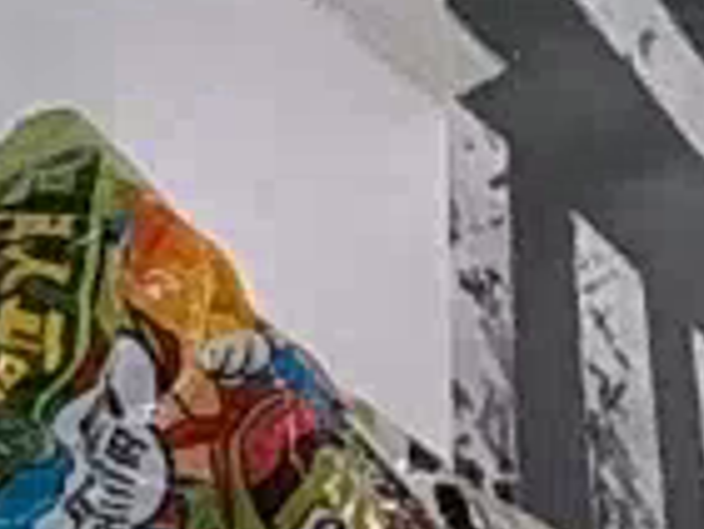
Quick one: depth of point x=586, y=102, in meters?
around 3.232 m
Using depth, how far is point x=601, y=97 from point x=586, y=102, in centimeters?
around 14.5 cm
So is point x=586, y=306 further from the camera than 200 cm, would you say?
yes
